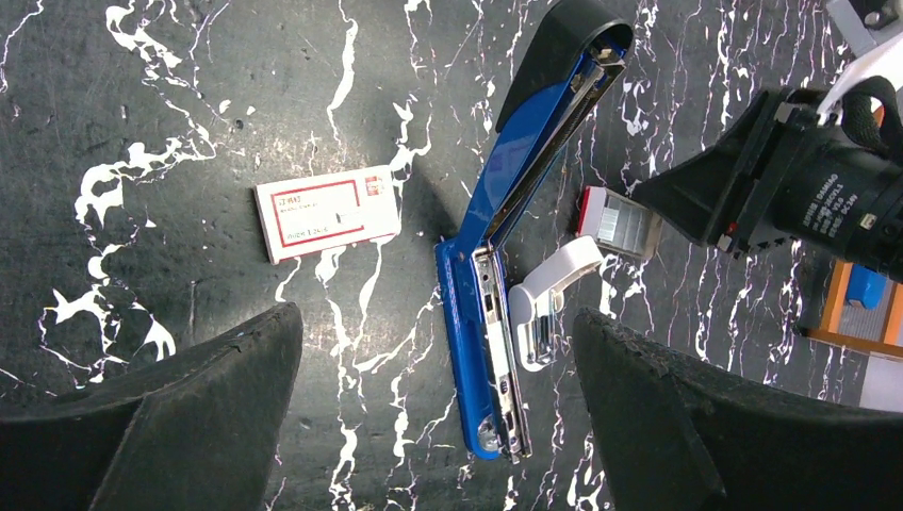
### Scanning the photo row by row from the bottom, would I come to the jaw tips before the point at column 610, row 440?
no

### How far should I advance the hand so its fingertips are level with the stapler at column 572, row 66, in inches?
3 inches

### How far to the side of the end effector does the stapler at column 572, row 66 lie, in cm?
5 centimeters right

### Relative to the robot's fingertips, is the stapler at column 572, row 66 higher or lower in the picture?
higher

